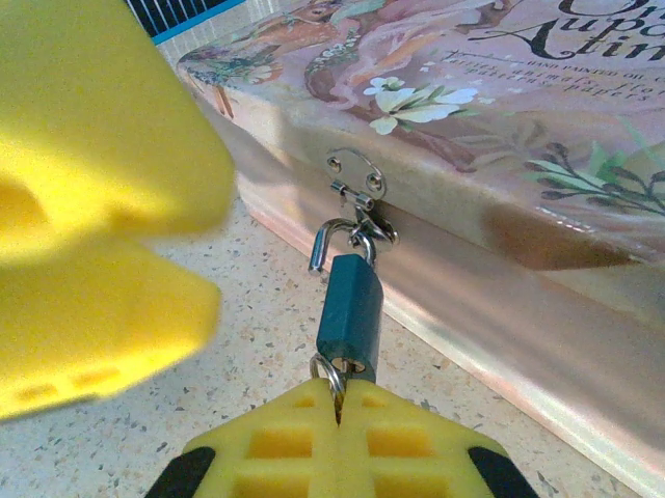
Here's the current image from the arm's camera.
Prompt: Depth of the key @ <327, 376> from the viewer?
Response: Around 9.1 centimeters

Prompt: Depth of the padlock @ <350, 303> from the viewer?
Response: Around 9.7 centimeters

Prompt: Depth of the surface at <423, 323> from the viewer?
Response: Around 15.1 centimeters

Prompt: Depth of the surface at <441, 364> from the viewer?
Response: Around 15.0 centimeters

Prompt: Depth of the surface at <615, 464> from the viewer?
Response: Around 11.3 centimeters

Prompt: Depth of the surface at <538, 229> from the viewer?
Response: Around 7.9 centimeters

